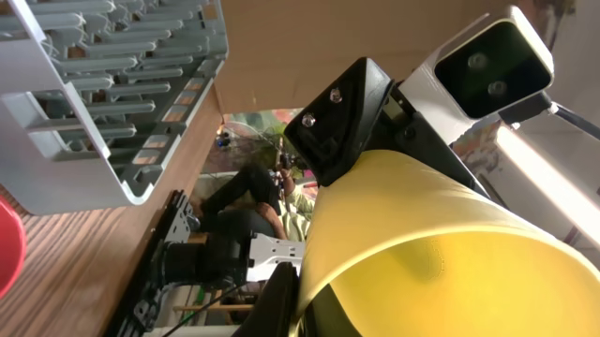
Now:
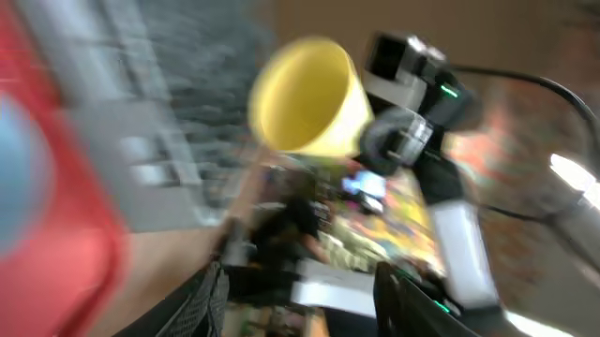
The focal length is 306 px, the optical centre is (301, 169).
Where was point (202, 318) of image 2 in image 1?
on the gripper
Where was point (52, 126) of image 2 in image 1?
out of view
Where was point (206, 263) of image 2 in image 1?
[142, 242]
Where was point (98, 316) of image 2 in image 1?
out of view
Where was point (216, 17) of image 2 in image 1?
out of view
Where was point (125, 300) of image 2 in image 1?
[25, 295]
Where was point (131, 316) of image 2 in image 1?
[37, 313]
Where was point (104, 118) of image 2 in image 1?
out of view
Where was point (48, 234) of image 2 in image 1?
out of view
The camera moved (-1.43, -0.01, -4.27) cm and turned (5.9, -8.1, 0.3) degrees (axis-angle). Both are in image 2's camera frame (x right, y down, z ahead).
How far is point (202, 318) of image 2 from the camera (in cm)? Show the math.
Match in image 1: it moves with the camera, so can't triangulate
Depth by eye: about 7.5 cm
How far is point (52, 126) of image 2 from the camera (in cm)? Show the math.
Match in image 1: out of view, so can't triangulate
Depth by eye: about 26.0 cm
